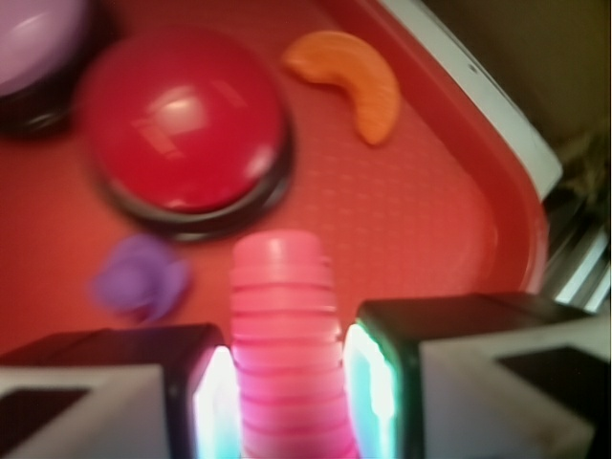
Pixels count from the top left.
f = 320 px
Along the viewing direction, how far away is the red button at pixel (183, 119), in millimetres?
About 112 millimetres.

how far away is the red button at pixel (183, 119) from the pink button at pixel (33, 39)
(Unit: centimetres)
About 7.1 centimetres.

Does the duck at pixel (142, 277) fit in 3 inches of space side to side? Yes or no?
Yes.

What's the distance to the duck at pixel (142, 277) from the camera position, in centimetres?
About 11.2 centimetres.

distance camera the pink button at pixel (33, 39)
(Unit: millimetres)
About 110 millimetres.

